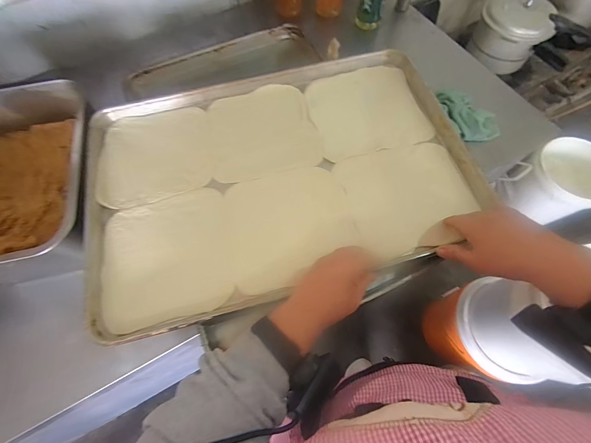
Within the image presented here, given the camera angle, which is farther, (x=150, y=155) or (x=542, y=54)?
(x=542, y=54)

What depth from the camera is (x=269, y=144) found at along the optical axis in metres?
0.48

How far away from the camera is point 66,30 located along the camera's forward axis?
27.68 inches

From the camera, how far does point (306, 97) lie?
522mm

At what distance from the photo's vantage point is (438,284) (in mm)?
1097

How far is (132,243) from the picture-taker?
41.0cm

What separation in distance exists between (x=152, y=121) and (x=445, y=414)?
58.5cm

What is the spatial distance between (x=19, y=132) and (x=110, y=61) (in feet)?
1.17

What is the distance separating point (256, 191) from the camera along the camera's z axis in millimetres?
451

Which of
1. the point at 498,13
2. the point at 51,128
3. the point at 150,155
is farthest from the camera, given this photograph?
the point at 498,13

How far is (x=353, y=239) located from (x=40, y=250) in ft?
1.44

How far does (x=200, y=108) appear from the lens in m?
0.52

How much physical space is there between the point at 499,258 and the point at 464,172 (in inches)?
7.88

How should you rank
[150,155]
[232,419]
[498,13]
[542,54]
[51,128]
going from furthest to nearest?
[542,54]
[498,13]
[51,128]
[150,155]
[232,419]

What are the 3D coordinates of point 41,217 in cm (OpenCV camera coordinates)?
(-44.0, -0.7, 48.1)

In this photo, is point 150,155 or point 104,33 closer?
point 150,155

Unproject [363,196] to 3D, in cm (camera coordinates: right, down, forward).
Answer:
(10.9, -4.1, 44.7)

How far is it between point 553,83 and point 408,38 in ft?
3.35

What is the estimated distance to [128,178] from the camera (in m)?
0.46

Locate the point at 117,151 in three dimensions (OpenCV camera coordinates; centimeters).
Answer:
(-30.5, -12.0, 47.6)

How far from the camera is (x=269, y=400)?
10.00 inches

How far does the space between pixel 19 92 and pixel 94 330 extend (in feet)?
1.53

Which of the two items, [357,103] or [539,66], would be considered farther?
[539,66]
